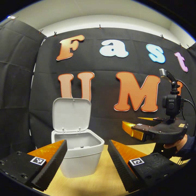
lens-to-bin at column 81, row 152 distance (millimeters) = 288
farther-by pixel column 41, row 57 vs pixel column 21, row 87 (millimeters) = 180
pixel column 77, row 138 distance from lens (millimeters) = 521
